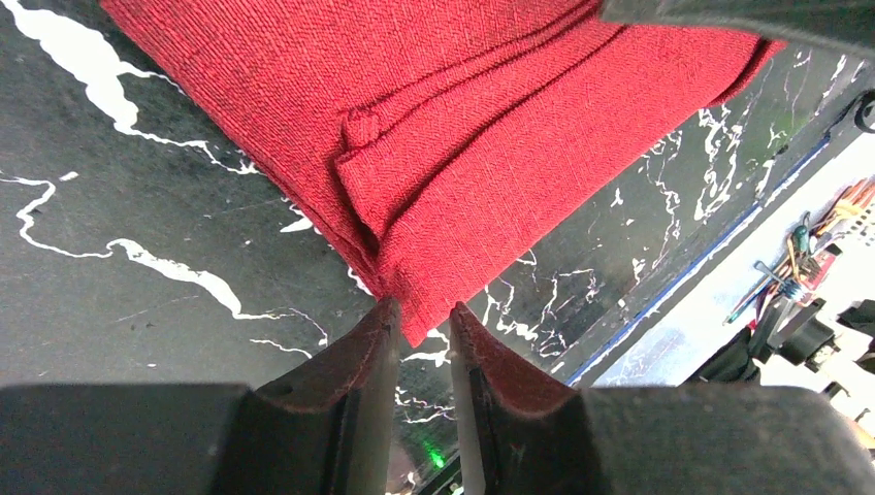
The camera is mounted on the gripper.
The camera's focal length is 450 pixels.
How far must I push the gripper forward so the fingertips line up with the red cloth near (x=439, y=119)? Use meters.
0.039
